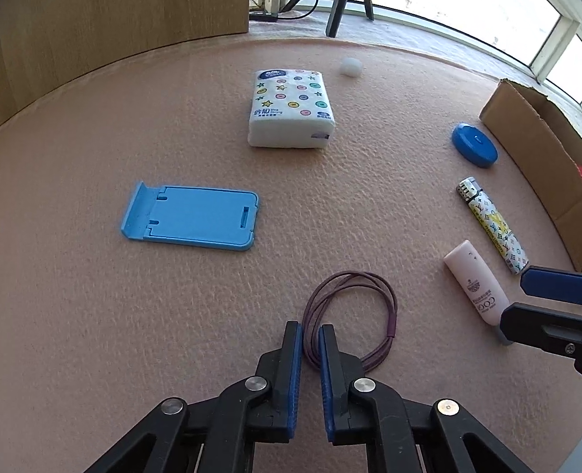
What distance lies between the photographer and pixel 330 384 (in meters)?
0.078

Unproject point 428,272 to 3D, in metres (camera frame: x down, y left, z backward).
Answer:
(0.021, -0.081, -0.146)

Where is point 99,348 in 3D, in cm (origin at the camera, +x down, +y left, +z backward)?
(5.6, 10.4, -11.0)

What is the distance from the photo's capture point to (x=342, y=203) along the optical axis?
163 mm

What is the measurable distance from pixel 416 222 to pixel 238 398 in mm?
146

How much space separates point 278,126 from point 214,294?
0.348ft

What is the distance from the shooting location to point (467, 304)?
138mm

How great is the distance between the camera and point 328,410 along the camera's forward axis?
0.227 ft

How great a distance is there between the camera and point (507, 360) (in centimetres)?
12.0

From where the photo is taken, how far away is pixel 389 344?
123 millimetres

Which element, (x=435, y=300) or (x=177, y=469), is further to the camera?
(x=435, y=300)

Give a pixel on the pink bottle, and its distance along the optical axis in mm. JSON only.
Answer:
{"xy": [477, 285], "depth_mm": 130}

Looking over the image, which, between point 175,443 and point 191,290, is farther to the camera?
point 191,290

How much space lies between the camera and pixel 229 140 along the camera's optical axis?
0.597ft

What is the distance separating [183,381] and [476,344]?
0.538 feet

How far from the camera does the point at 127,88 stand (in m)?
0.219

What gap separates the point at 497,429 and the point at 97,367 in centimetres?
23.7

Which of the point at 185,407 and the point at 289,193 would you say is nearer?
the point at 185,407
